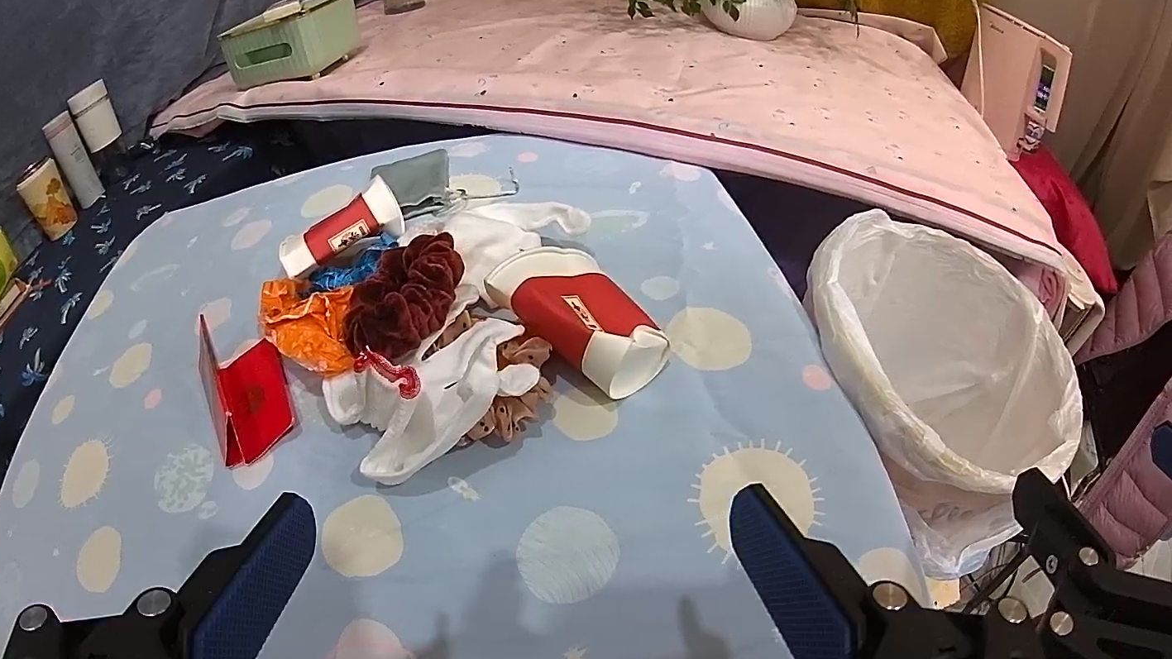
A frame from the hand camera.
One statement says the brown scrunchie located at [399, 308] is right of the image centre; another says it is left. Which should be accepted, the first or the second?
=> The second
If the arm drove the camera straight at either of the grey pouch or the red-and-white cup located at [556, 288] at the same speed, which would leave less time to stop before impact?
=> The red-and-white cup
